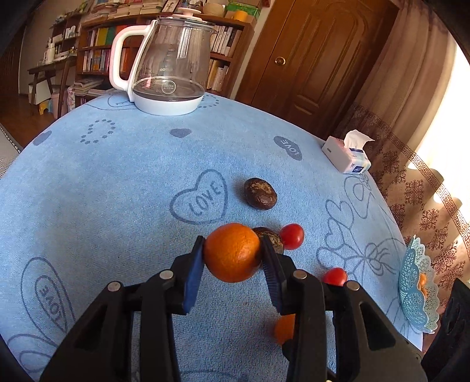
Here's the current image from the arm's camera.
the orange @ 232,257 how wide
The span of the orange @ 232,257 from edge to edge is 3.3 cm.

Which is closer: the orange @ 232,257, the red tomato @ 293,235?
Checking the orange @ 232,257 against the red tomato @ 293,235, the one with less depth is the orange.

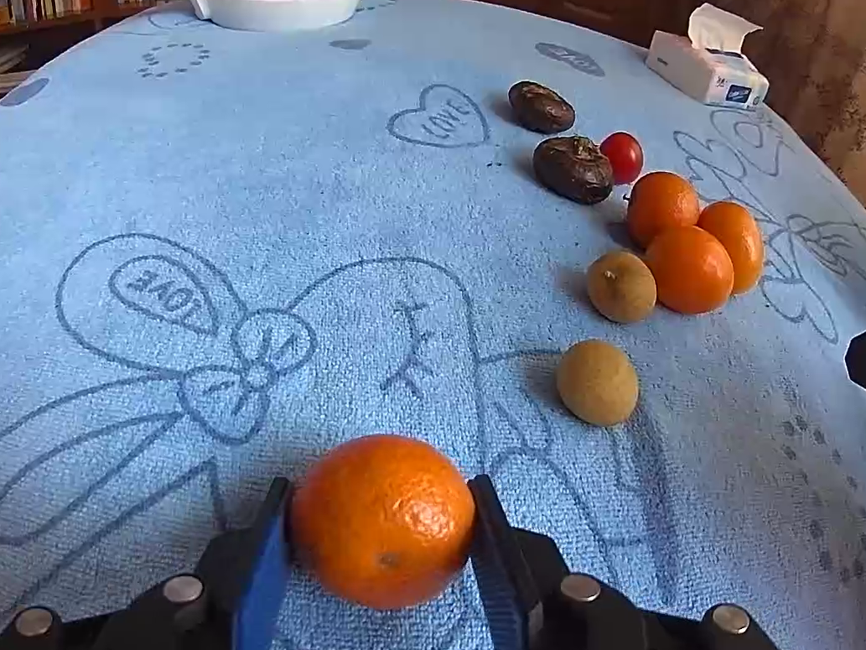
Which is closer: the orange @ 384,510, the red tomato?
Checking the orange @ 384,510 against the red tomato, the one with less depth is the orange.

